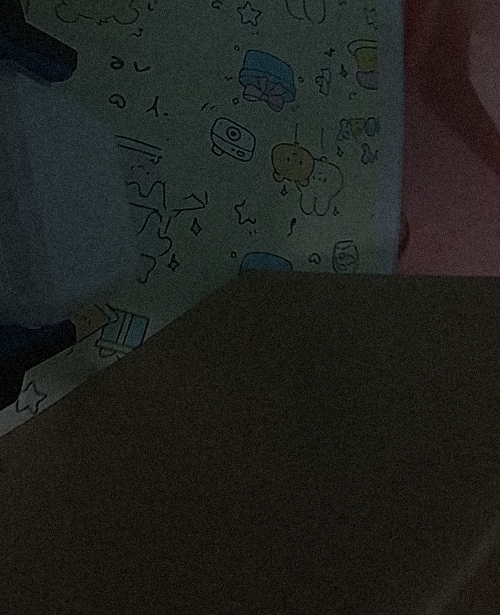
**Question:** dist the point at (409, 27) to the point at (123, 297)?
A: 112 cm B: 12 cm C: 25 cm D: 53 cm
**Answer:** C: 25 cm

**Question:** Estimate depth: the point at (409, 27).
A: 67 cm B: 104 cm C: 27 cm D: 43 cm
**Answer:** C: 27 cm

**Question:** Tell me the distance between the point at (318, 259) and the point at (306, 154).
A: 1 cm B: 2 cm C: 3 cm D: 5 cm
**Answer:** D: 5 cm

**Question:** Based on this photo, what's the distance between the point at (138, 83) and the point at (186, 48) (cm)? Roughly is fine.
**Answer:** 3 cm

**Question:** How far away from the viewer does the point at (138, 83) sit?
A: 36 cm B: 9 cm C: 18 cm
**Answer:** C: 18 cm

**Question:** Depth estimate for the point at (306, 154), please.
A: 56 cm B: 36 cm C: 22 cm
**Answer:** C: 22 cm

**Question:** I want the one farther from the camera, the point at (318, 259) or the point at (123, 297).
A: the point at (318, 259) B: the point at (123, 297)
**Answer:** A: the point at (318, 259)

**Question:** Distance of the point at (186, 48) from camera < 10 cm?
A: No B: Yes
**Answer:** A: No

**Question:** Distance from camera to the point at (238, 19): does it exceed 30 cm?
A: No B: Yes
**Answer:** A: No

